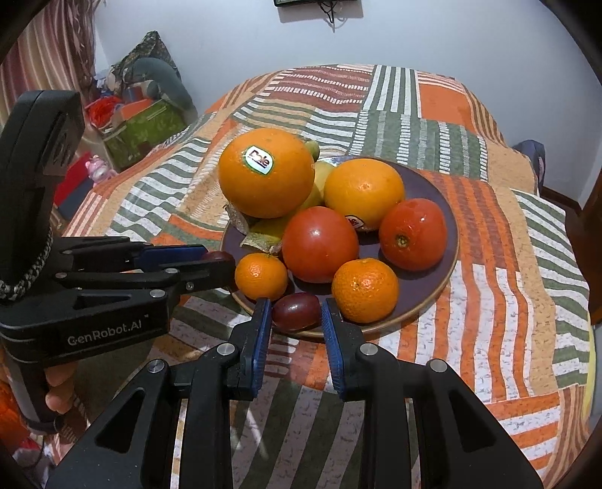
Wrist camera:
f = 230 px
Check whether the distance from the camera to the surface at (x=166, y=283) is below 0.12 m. Yes.
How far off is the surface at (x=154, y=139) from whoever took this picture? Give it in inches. 44.0 in.
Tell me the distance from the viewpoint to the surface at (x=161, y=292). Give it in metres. 0.083 m.
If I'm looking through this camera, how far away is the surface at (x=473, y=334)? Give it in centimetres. 10.9 cm.
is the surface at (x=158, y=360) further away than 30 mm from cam Yes.
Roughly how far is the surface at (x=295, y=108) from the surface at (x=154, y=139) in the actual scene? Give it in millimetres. 1234 mm.
